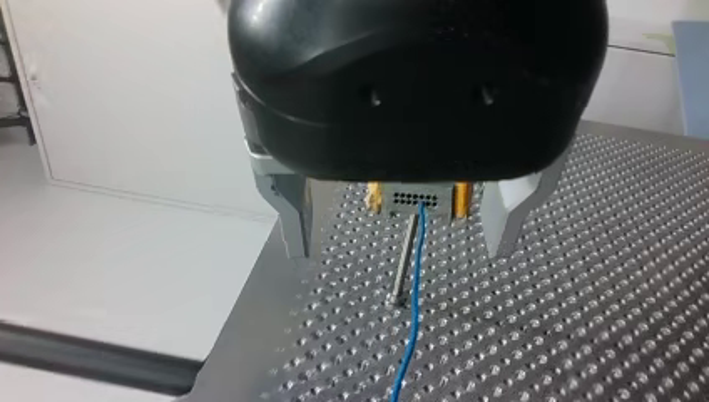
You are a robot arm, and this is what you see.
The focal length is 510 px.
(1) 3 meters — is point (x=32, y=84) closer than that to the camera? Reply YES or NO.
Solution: YES
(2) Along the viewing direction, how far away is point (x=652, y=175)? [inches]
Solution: 28.1
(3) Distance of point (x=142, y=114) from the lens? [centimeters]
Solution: 149.9
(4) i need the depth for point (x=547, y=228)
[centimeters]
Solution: 56.9
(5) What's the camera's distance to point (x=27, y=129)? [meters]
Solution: 1.862
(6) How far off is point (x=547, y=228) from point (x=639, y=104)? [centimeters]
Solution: 90.6
